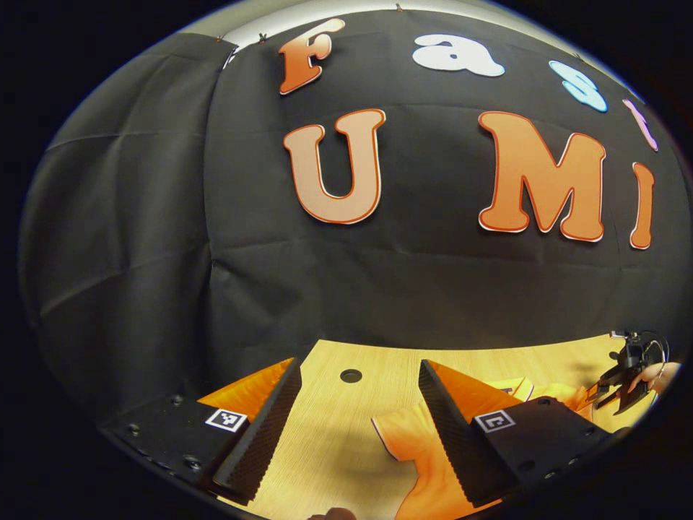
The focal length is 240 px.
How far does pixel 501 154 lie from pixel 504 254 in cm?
25.7

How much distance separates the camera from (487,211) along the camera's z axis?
0.422 metres

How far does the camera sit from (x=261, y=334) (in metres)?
0.720

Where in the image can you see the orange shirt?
[430, 469]

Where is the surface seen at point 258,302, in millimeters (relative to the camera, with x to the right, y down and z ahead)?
(-285, 153, 699)

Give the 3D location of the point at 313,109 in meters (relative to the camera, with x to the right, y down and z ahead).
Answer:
(-0.094, -0.451, 0.486)

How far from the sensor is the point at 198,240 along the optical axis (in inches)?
23.11

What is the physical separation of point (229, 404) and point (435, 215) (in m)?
0.504

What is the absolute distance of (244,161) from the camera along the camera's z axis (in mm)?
575

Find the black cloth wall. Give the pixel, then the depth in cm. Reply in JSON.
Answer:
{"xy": [246, 289], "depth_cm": 68.4}

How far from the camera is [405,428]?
33.0 cm

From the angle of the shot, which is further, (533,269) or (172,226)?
(172,226)

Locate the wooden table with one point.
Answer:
(333, 448)

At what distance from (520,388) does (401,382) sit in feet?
1.004

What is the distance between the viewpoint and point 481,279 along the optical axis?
486 mm

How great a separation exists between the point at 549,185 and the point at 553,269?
0.234 meters

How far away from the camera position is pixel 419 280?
1.792ft

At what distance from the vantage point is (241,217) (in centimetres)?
61.9

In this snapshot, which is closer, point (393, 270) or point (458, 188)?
point (458, 188)

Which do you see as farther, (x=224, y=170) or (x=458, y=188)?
(x=224, y=170)
